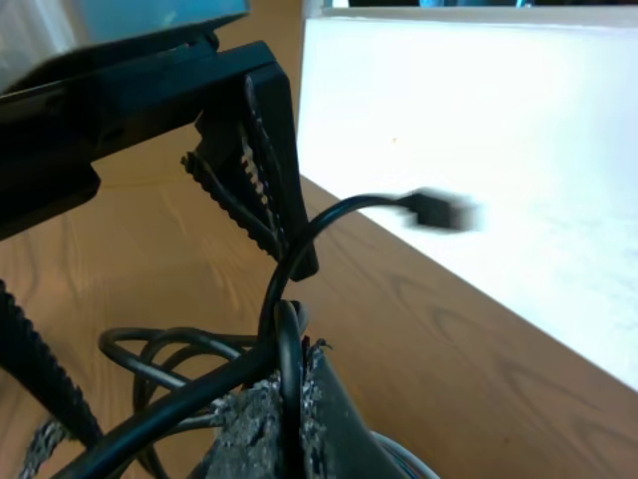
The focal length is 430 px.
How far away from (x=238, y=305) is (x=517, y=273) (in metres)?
0.377

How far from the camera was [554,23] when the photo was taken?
518mm

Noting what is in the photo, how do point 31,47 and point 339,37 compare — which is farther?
point 339,37

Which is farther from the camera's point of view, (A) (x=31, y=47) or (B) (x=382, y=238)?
(B) (x=382, y=238)

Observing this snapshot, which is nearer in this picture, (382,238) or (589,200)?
(589,200)

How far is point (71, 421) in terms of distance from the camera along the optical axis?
11.0 cm

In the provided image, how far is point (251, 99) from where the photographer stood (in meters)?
0.149

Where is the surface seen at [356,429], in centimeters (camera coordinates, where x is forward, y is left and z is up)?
(7.0, -0.6, -3.1)

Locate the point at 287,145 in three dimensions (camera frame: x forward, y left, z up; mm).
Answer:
(159, 12, 35)

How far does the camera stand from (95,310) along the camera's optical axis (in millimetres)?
519

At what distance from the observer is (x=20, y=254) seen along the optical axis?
0.614m

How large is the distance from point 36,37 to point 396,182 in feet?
2.407

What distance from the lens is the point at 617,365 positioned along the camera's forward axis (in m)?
0.515

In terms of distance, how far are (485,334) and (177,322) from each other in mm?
386

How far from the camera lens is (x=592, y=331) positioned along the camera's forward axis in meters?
0.532

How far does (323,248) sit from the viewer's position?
28.57 inches

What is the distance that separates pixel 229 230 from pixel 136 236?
0.518 feet

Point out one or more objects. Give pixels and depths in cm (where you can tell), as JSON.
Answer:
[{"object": "white wall", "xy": [524, 159], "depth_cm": 57.0}, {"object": "black cable", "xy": [317, 228]}]
